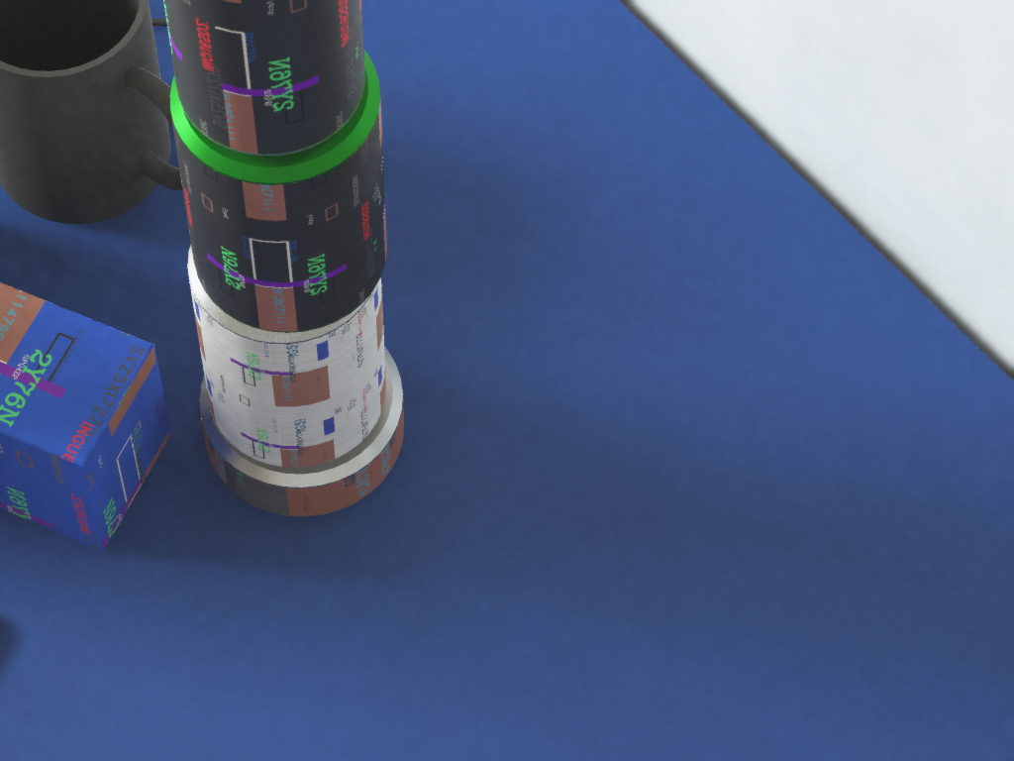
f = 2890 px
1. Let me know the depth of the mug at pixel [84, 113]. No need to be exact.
Close to 1.2 m.
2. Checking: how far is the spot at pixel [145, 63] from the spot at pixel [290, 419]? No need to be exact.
Approximately 0.2 m.
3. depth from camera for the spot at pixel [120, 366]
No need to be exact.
That's 1.2 m.
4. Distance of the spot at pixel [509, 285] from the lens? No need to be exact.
Its depth is about 1.3 m.
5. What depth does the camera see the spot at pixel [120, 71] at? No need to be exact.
Maybe 1.2 m.
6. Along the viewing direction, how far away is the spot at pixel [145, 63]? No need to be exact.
Estimated at 1.2 m.
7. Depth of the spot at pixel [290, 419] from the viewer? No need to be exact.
It's roughly 1.1 m from the lens.
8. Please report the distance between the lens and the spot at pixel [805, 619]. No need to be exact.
Roughly 1.2 m from the viewpoint.
